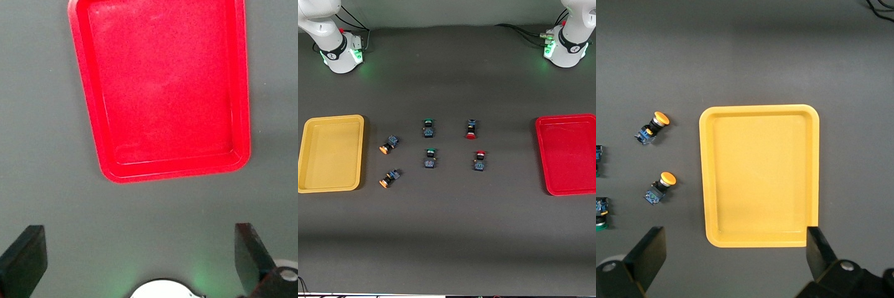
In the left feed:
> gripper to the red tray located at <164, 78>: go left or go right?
Measured against the claw, the red tray located at <164, 78> lies right.
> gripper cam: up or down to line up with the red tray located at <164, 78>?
For the jaws to point directly at the red tray located at <164, 78>, the camera frame direction is up.
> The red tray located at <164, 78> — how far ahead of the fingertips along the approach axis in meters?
Moving straight along its axis, the tool tip reaches the level of the red tray located at <164, 78> after 0.389 meters.
